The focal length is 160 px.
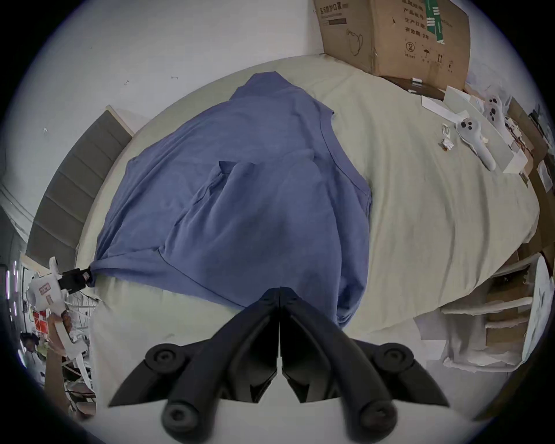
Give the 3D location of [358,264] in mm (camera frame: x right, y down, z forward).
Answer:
(75, 40, 138)

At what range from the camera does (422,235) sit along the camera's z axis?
5.06 inches

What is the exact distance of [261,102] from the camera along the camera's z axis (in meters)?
0.330

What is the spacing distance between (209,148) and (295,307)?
31.5cm

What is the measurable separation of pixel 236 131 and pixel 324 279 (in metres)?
0.299

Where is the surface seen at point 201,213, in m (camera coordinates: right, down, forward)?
(-0.100, -0.012, 0.201)

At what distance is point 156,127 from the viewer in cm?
58.4

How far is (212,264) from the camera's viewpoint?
0.597 ft

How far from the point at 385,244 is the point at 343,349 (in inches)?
4.89

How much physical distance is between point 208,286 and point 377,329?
7.34 inches

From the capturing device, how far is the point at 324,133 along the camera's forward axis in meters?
0.224

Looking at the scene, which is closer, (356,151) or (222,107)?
(356,151)

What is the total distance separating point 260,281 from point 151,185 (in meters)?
0.330

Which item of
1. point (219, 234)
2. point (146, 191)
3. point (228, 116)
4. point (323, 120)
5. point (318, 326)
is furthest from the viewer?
point (228, 116)

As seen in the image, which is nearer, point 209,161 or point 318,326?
point 318,326

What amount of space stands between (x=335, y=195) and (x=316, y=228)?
0.045 meters

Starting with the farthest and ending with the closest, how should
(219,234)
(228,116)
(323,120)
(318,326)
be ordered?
(228,116), (323,120), (219,234), (318,326)

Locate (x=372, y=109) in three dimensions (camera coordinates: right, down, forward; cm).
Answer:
(18.3, -21.7, 23.4)

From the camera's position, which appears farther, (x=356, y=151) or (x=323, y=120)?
(x=323, y=120)

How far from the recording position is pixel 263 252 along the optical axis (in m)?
0.174

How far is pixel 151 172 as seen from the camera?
325mm

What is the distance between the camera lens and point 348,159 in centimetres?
19.1

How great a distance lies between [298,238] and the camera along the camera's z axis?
6.65 inches
